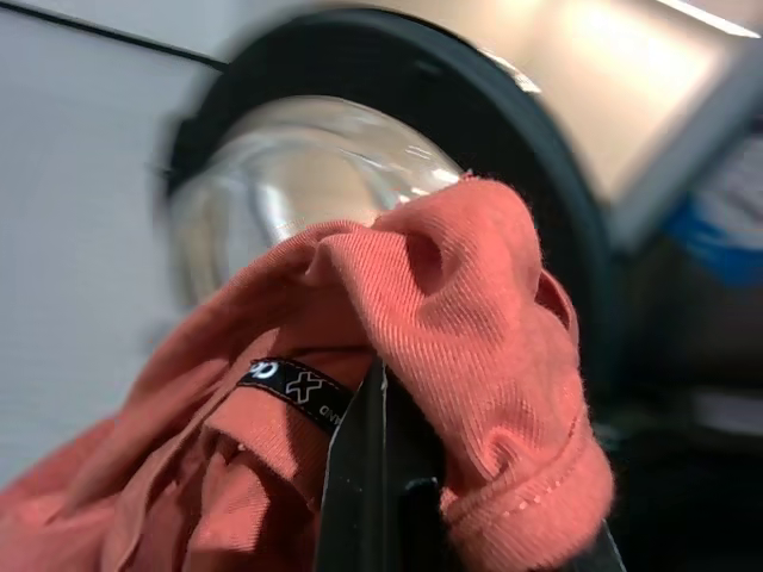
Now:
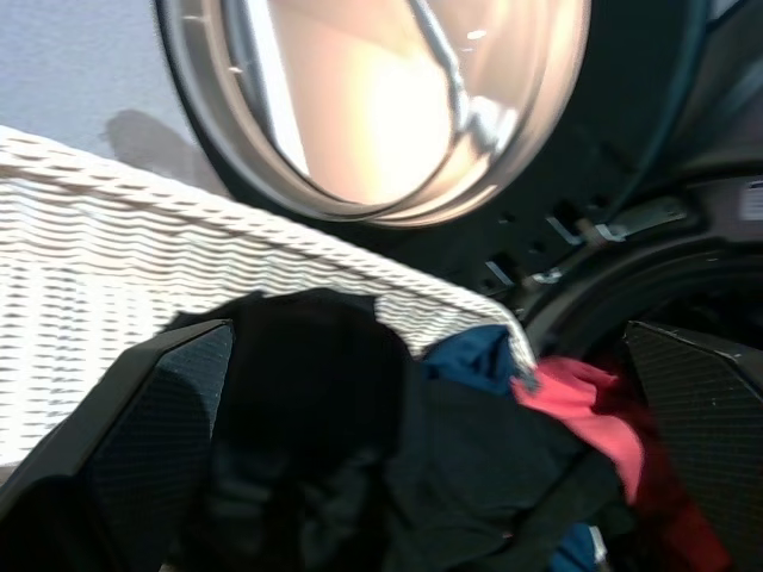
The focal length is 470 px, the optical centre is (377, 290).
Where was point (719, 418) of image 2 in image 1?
on the gripper
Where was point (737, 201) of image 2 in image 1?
[700, 412]
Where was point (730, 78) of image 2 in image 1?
[656, 299]
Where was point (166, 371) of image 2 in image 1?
on the gripper
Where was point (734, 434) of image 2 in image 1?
on the gripper
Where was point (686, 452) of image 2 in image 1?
on the gripper
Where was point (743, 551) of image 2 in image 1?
on the gripper
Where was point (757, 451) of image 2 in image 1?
on the gripper
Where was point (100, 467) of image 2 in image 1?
on the gripper
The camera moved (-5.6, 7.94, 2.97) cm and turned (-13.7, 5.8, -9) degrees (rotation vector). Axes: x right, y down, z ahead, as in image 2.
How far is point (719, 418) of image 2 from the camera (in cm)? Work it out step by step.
Match in image 1: it moves with the camera, so can't triangulate
Estimated depth ≈ 8.2 cm
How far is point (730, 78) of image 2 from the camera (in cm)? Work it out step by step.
Match in image 1: (656, 299)
Lens distortion: small
Without the rotation = (656, 299) rotated by (13.7, -5.8, 9) degrees = (602, 227)
Disparity in y = 227 − 78 = 149 px
Pixels from centre = 227 − 290 = -63 px
Depth = (focal length × move down − pixels from centre × move ahead) / disparity = (470 × 7.94 − (-63) × 2.97) / 149 = (3731.8 − (-187.11)) / 149 = 3918.91 / 149 = 26.3 cm
